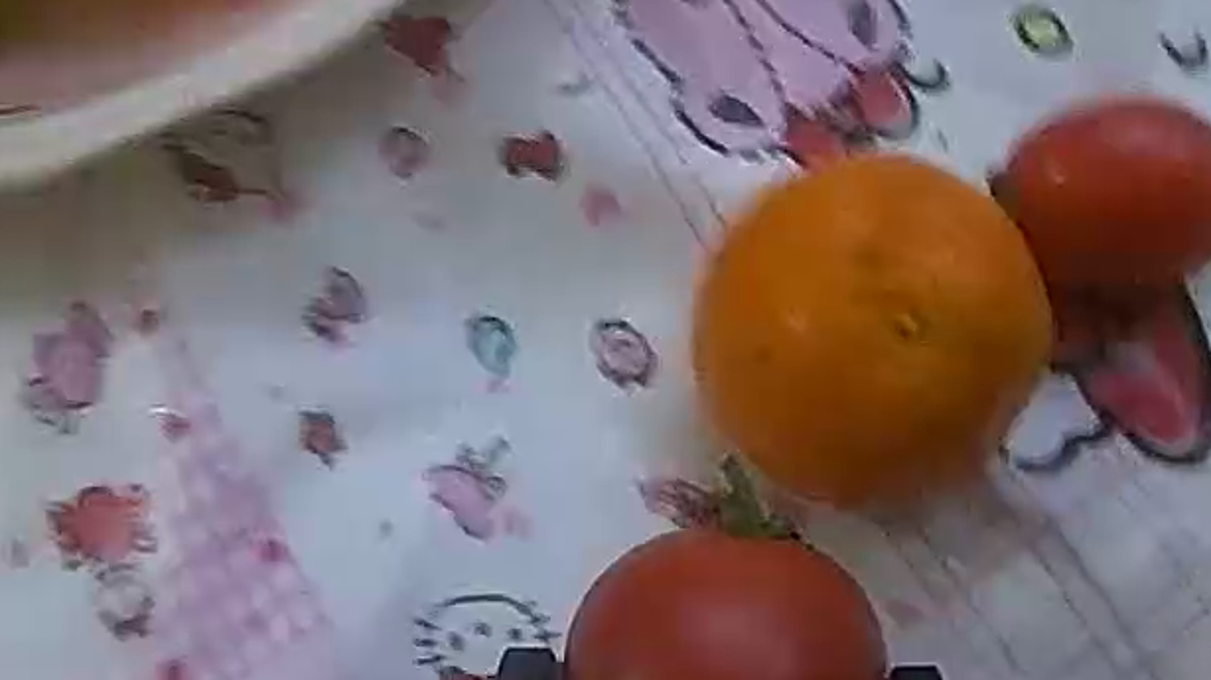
I'm curious how wide the small orange mandarin at 866,340 is.
Answer:
4.1 cm
Find the distance between the small red tomato at 724,669 and the camera.
Answer:
10.9 cm
